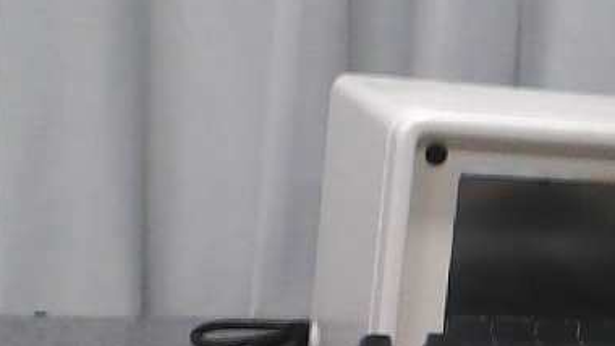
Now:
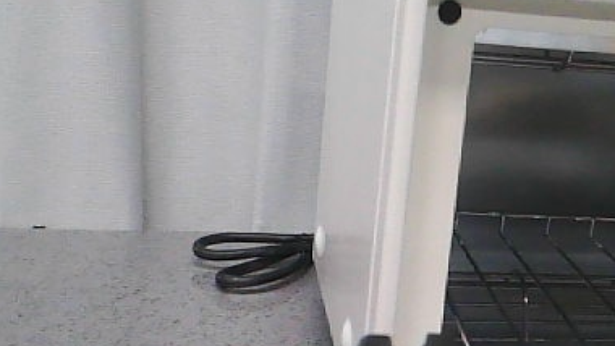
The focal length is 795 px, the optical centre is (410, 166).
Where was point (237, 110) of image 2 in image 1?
[236, 200]
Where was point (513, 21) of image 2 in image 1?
[499, 153]
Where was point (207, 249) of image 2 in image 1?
[205, 338]
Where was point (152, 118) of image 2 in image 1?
[154, 208]
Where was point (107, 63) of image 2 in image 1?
[113, 156]
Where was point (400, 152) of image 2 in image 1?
[394, 273]
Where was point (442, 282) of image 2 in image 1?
out of view
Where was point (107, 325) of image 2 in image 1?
out of view
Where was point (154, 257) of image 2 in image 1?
out of view
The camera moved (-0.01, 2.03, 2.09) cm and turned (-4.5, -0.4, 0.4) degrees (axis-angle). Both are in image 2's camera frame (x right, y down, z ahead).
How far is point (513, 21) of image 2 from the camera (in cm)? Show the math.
In image 1: (499, 153)
Lens distortion: small
Corrected for the turn = (499, 153) rotated by (4.5, 0.4, -0.4) degrees = (505, 90)
Shift in y = 90 − 21 = 69 px
Pixels from centre = 90 − 166 = -76 px
Depth = (focal length × move down − pixels from centre × move ahead) ÷ shift = (795 × 2.03 − (-76) × 2.09) ÷ 69 = (1613.85 − (-158.84)) ÷ 69 = 1772.69 ÷ 69 = 25.7 cm
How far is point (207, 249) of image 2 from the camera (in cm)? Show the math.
In image 1: (205, 338)
Lens distortion: small
Corrected for the turn = (205, 338) rotated by (4.5, 0.4, -0.4) degrees = (215, 275)
Shift in y = 275 − 249 = 26 px
Pixels from centre = 275 − 166 = 109 px
Depth = (focal length × move down − pixels from centre × move ahead) ÷ shift = (795 × 2.03 − 109 × 2.09) ÷ 26 = (1613.85 − 227.81) ÷ 26 = 1386.04 ÷ 26 = 53.3 cm
